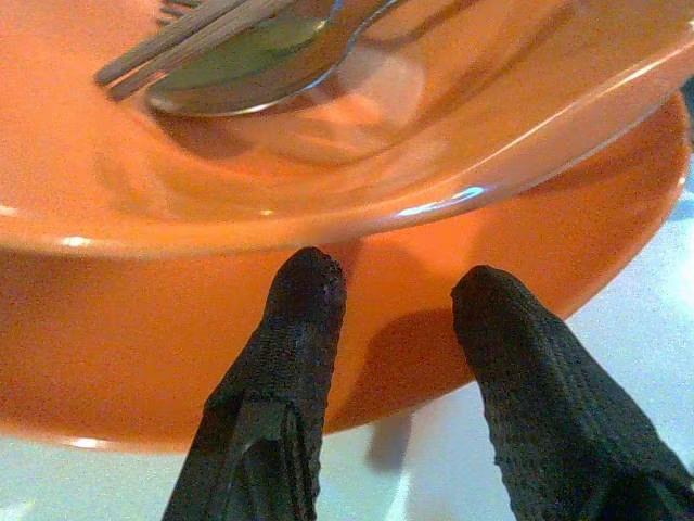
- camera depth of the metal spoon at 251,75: 118 millimetres.
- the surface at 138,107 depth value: 110 millimetres.
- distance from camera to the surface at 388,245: 120 millimetres.
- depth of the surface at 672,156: 112 millimetres.
